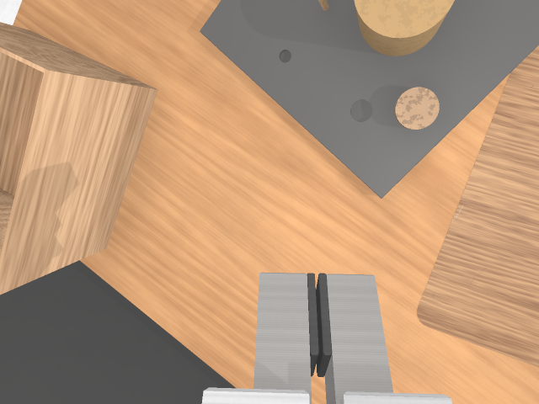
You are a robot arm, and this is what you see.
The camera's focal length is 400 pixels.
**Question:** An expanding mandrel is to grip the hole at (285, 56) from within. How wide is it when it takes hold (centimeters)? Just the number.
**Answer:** 0.9

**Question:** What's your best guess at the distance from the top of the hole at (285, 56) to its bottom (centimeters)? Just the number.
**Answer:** 0.5

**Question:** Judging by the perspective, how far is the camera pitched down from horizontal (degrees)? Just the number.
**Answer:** 71

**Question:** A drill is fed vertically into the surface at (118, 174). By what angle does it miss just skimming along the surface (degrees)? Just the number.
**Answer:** 0

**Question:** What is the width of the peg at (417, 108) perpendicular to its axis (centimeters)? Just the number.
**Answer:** 2.7

